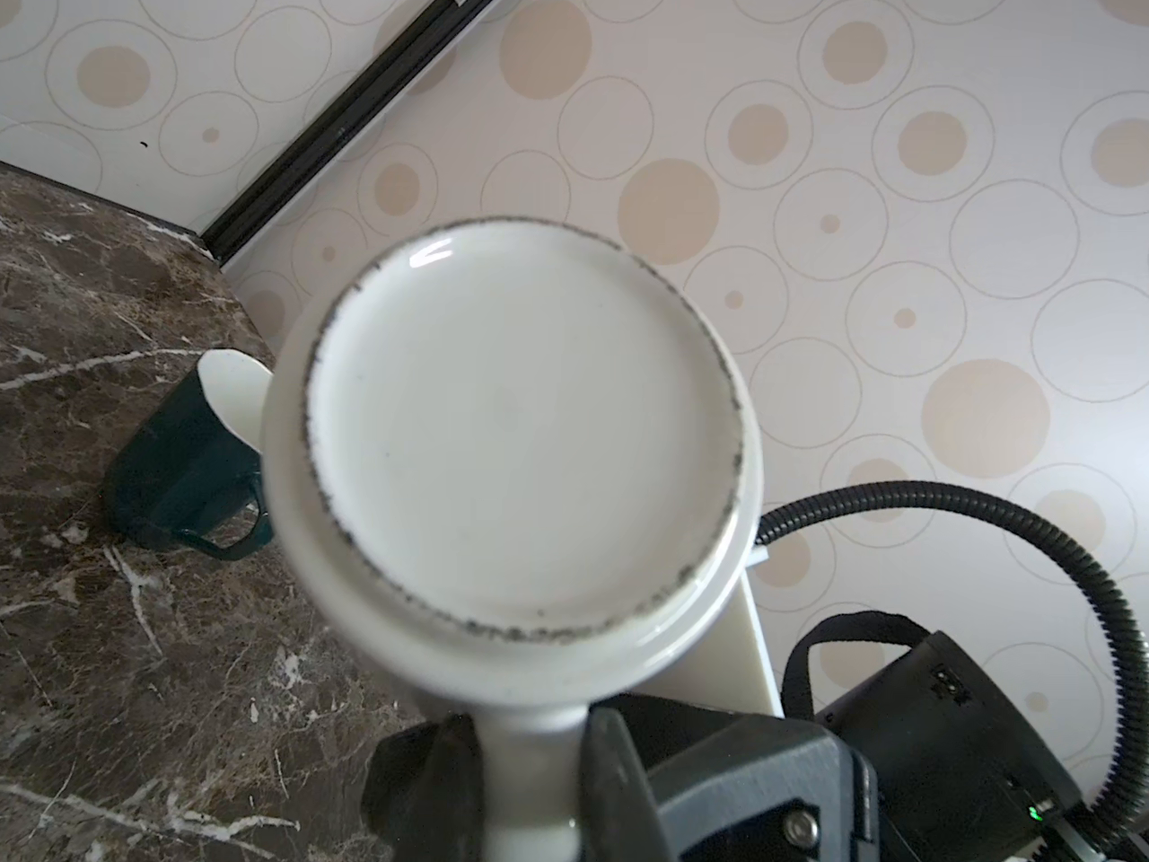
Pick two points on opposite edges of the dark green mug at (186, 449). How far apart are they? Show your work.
Real span ≈ 10.1 cm
Endpoints: (186, 376), (188, 546)
Span in pixels = √((188 − 186)² + (546 − 376)²) = 170 px
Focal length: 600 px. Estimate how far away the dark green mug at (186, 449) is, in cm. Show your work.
Distance = focal length × real span / span in pixels = 600 × 10.1 / 170 = 35.6 cm
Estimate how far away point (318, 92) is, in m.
0.676
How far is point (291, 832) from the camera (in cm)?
35.5
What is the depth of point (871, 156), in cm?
58.6
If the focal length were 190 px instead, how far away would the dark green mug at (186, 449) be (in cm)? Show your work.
Distance = focal length × real span / span in pixels = 190 × 10.1 / 170 = 11.3 cm
